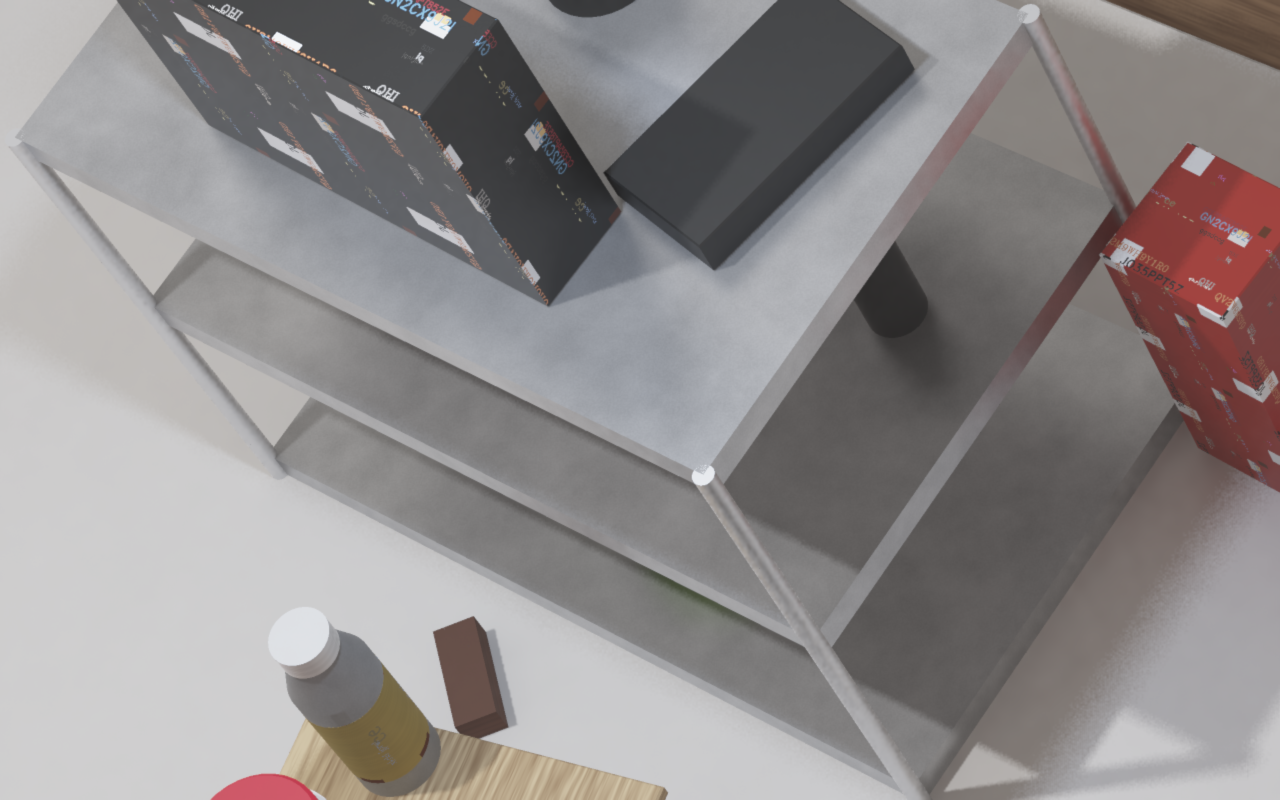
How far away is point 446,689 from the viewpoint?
2.687 m

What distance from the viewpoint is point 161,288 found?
2.676 meters

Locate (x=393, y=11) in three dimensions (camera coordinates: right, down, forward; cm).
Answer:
(-10.5, -16.6, 230.2)

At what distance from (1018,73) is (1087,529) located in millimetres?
289

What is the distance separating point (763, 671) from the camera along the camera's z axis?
263.0 cm

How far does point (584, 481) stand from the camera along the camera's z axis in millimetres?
2531

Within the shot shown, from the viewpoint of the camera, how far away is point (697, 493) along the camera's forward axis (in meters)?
2.506

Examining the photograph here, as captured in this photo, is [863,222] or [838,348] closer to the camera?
[863,222]

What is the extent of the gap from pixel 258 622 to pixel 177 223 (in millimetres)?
332

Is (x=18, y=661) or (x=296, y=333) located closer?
(x=296, y=333)

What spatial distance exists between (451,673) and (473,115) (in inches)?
18.61

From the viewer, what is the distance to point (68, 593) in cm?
281.9

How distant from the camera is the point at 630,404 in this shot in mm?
2352

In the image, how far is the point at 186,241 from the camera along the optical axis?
9.552 ft

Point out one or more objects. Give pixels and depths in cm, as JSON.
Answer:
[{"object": "box", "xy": [397, 120], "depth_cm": 229.3}]

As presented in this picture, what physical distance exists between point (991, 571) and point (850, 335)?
16.3 cm

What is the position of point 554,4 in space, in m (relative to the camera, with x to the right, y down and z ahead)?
(-0.039, -0.182, 2.476)
